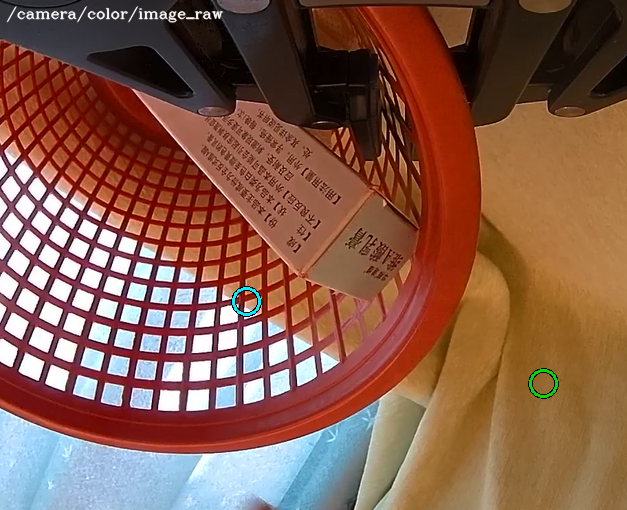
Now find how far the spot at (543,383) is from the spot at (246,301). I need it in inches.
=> ~12.2 inches
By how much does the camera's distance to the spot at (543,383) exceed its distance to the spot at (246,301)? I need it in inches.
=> ~7.7 inches
